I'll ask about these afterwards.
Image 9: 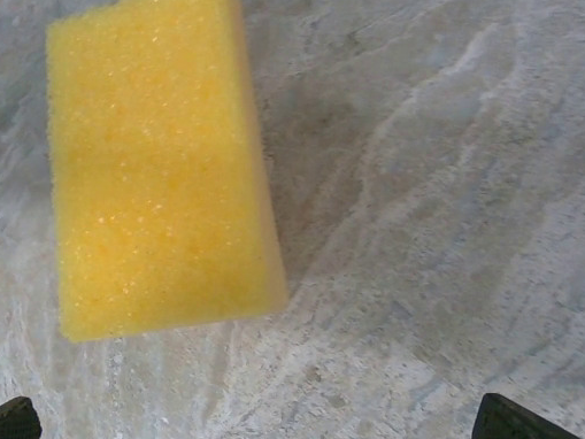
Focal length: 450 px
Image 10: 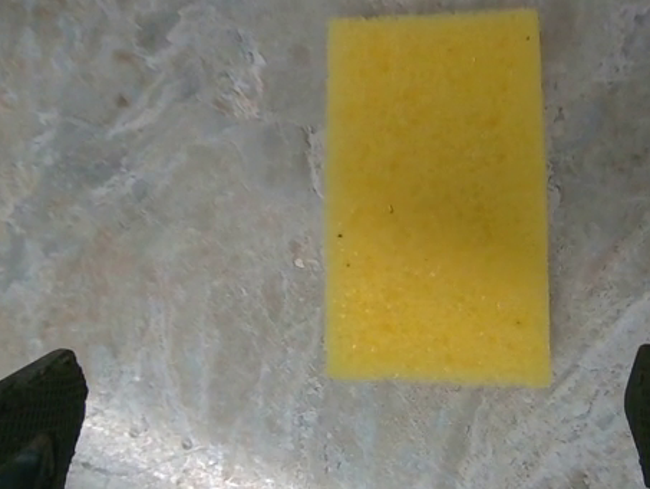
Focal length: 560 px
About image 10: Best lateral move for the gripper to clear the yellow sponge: left.
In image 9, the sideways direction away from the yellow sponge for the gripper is right.
